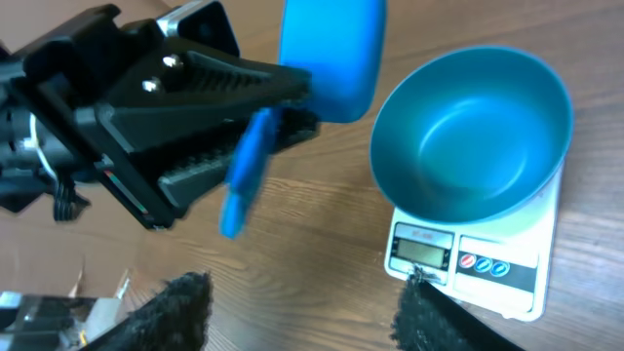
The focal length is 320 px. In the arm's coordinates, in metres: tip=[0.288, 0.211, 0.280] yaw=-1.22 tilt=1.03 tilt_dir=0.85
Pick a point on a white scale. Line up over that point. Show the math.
White scale: pixel (486, 257)
Spot straight below the gripper: (494, 307)
Gap right in the picture ≈ 0.003 m
Gap up in the picture ≈ 0.045 m
Picture right, in the arm's axes = (cos(yaw), sin(yaw)) = (cos(-1.22), sin(-1.22)) = (0.344, -0.939)
Picture up, in the arm's axes = (-sin(yaw), cos(yaw)) = (0.939, 0.344)
Move = gap right × picture right + gap up × picture up = 0.003 × (0.344, -0.939) + 0.045 × (0.939, 0.344) = (0.043, 0.013) m
New position = tip + move = (0.288, 0.211) + (0.043, 0.013) = (0.331, 0.224) m
Length of the move = √(0.043² + 0.013²) = 0.045 m
Lined up before moving (within 0.02 m)? 0.045 ≥ 0.02, so no
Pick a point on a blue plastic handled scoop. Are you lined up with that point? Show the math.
Blue plastic handled scoop: pixel (332, 29)
Spot straight below the gripper: (494, 307)
Gap right in the picture ≈ 0.005 m (measured parallel to the ground, though from here the point appears left of the landing spot)
Gap up in the picture ≈ 0.114 m
Picture right, in the arm's axes = (cos(yaw), sin(yaw)) = (cos(-1.22), sin(-1.22)) = (0.344, -0.939)
Picture up, in the arm's axes = (-sin(yaw), cos(yaw)) = (0.939, 0.344)
Move = gap right × picture right + gap up × picture up = 0.005 × (0.344, -0.939) + 0.114 × (0.939, 0.344) = (0.109, 0.035) m
New position = tip + move = (0.288, 0.211) + (0.109, 0.035) = (0.397, 0.246) m
Length of the move = √(0.109² + 0.035²) = 0.114 m
Lined up (within 0.02 m)? 0.114 ≥ 0.02, so no
